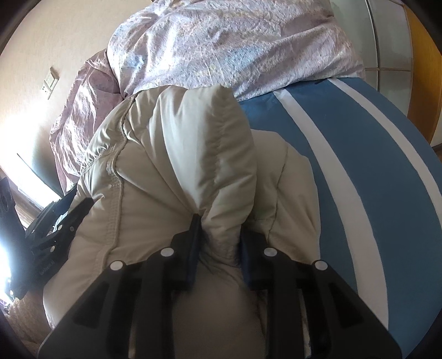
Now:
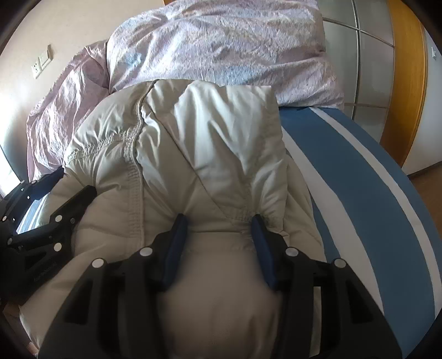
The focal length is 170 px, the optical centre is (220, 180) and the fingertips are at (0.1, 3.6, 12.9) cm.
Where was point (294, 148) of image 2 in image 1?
[311, 129]
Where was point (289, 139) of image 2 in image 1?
[307, 118]
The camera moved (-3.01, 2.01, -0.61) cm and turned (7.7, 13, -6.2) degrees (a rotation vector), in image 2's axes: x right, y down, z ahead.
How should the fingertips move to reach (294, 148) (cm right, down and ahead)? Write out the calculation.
Match in image 1: (311, 129)
Lens distortion: too large to triangulate
Estimated depth ≈ 23.7 cm
Right of the camera ≈ 11.3 cm
Down from the camera ≈ -4.9 cm
Offset = (right, down, depth) - fingertips = (11.3, -4.9, 23.7) - (0.1, 3.6, 12.9) = (11.2, -8.5, 10.8) cm
Would the fingertips close on that exact spot? no
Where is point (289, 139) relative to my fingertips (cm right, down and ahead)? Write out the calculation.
Match in image 1: (307, 118)
Lens distortion: too large to triangulate
Estimated depth ≈ 25.6 cm
Right of the camera ≈ 11.4 cm
Down from the camera ≈ -6.8 cm
Offset = (right, down, depth) - fingertips = (11.4, -6.8, 25.6) - (0.1, 3.6, 12.9) = (11.3, -10.4, 12.7) cm
Would the fingertips close on that exact spot? no
